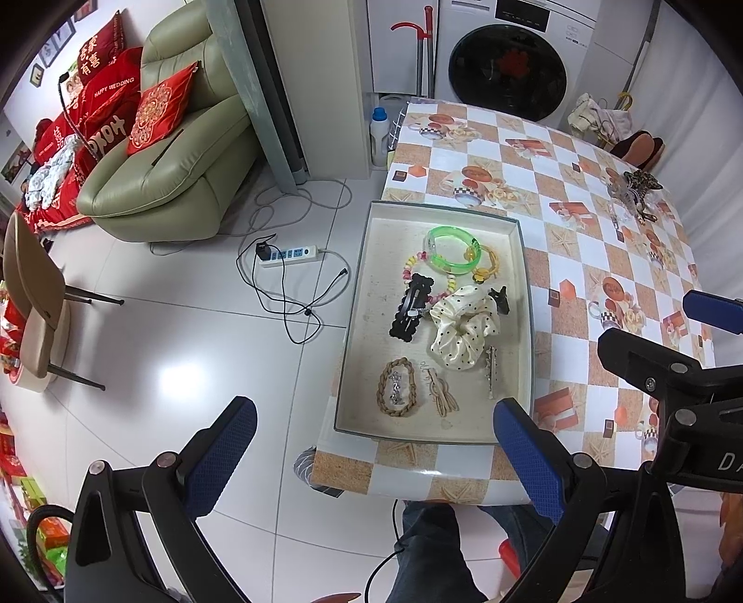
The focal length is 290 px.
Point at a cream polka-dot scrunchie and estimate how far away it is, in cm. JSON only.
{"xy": [461, 327], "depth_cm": 30.9}
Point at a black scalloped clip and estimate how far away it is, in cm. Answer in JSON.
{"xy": [411, 307], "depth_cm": 33.4}
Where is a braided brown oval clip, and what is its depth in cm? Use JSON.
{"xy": [397, 386], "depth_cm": 31.1}
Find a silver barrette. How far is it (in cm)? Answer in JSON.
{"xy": [491, 371], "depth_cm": 30.9}
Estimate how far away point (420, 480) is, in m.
0.28
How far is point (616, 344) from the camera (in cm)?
8.7
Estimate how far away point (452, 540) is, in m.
0.40
